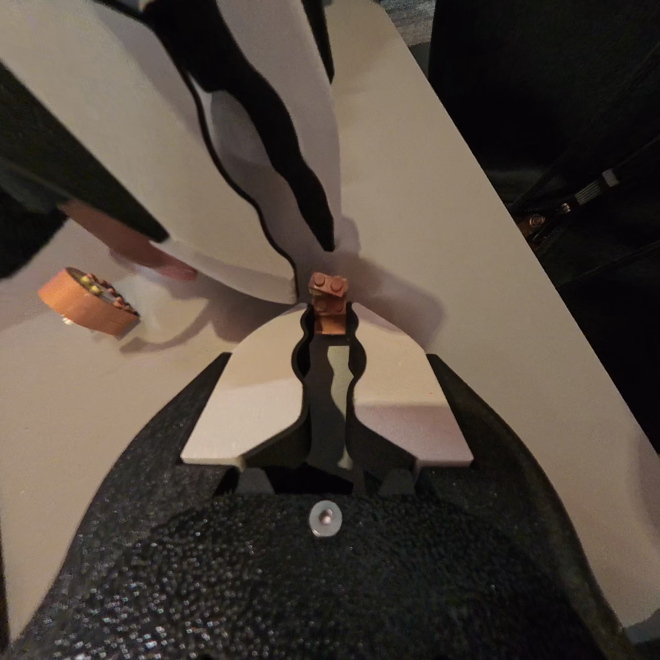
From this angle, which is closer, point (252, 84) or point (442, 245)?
point (252, 84)

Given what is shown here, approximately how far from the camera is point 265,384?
0.267 feet

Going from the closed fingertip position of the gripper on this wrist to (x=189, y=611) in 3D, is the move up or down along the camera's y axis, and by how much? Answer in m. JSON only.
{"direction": "down", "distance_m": 0.050}

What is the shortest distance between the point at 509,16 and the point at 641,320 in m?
0.177

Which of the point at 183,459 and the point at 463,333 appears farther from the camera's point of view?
the point at 463,333

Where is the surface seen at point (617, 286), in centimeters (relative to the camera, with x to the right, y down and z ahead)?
(15.6, -2.4, 15.0)

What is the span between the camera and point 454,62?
0.189m

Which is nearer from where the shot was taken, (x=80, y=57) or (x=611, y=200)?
(x=80, y=57)

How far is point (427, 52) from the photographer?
1.078ft

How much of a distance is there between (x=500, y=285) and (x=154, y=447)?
0.596 ft

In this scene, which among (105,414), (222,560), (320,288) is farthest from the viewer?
(105,414)

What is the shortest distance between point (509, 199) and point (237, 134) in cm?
17.4

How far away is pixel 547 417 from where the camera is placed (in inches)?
5.73

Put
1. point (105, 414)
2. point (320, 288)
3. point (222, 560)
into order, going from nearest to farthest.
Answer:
point (222, 560), point (320, 288), point (105, 414)

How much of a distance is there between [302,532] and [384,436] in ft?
0.092

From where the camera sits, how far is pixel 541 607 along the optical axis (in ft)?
0.131

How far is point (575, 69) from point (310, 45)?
0.138 m

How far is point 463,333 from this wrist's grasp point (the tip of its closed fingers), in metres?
0.079

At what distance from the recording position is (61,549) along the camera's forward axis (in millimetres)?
133

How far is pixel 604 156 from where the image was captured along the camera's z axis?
0.438 ft

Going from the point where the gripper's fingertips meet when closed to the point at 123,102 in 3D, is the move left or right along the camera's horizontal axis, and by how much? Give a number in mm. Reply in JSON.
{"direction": "left", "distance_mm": 40}

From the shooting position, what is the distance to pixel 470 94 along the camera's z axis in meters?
0.186

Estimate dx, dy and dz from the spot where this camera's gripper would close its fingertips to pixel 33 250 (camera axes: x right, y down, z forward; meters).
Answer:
(-0.177, -0.037, 0.023)

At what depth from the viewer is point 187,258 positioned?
7.6 cm

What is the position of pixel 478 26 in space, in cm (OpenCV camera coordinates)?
(8.9, -18.2, 16.6)

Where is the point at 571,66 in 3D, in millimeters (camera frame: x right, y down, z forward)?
(115, -126, 132)

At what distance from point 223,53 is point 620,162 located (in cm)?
17.3
